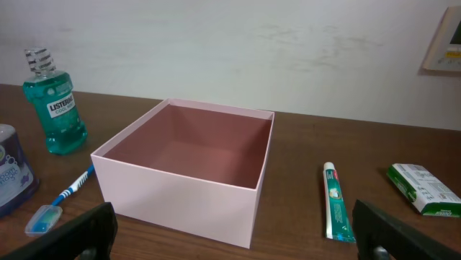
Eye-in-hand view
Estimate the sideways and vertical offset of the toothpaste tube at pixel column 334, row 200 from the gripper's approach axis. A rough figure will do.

The gripper should go 6 inches to the right and 6 inches down.

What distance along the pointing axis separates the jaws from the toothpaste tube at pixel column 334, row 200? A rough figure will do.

7 inches in the pointing direction.

